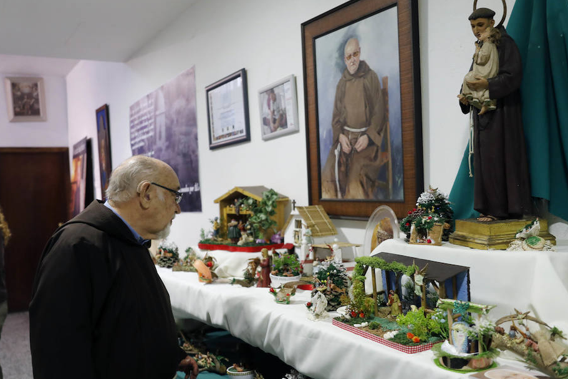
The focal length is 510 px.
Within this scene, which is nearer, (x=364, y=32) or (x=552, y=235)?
(x=552, y=235)

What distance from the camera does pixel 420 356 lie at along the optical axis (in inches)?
57.0

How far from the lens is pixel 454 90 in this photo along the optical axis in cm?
216

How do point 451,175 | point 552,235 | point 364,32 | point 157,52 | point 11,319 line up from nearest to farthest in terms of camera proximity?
point 552,235 → point 451,175 → point 364,32 → point 157,52 → point 11,319

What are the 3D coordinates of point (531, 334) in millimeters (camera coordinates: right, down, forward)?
(684, 400, 1407)

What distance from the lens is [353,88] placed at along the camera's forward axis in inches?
104

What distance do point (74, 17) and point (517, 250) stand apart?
13.8 feet

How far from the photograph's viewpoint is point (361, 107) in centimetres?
260

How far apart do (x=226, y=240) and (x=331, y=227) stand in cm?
79

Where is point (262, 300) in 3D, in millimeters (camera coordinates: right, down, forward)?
(-96, 486, 2238)

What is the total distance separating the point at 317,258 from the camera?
2.61 m

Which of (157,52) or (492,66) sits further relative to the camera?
(157,52)

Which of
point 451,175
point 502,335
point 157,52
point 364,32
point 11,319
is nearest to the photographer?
point 502,335

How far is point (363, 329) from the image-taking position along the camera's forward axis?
1.69 metres

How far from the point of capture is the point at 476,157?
178 cm

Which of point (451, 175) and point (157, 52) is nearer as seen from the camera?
point (451, 175)

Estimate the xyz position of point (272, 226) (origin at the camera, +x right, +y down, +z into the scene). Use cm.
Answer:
(-7, 22, 304)

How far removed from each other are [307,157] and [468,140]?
45.8 inches

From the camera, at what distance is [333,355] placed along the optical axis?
1696 mm

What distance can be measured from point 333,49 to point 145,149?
3.24m

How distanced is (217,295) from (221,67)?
215 cm

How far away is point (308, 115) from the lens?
299 cm

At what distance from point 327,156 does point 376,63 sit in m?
0.59
